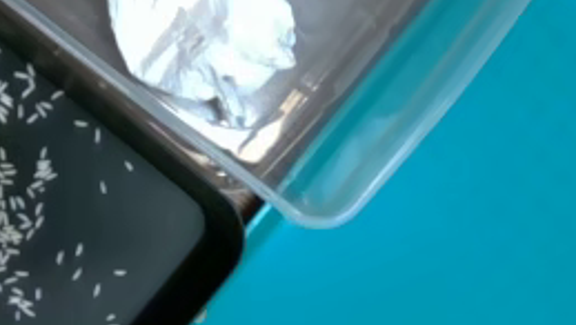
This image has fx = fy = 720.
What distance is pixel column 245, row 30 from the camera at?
332 millimeters
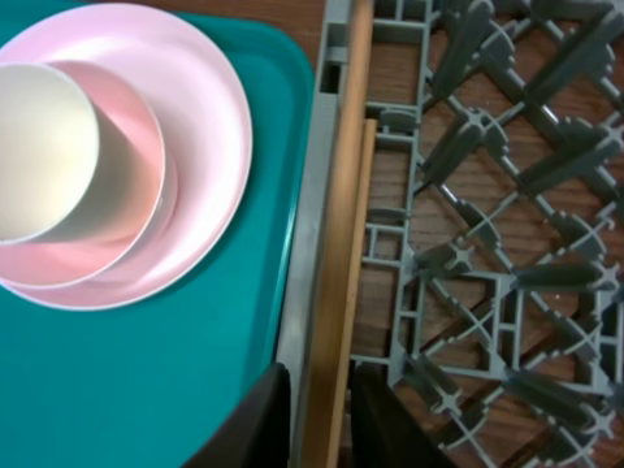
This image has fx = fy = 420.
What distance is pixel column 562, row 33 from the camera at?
239 millimeters
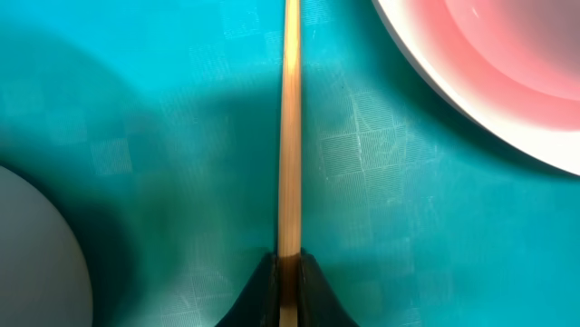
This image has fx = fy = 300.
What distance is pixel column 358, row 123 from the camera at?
98 millimeters
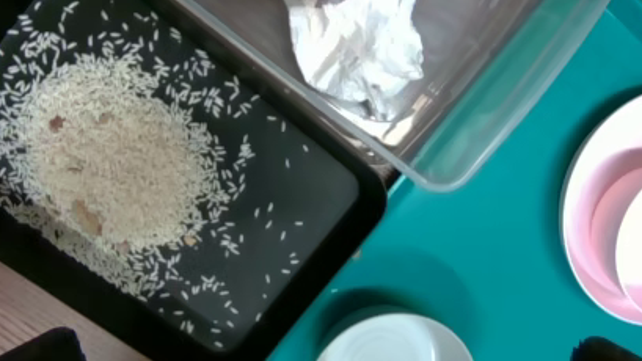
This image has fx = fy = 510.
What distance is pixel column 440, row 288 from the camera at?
387 millimeters
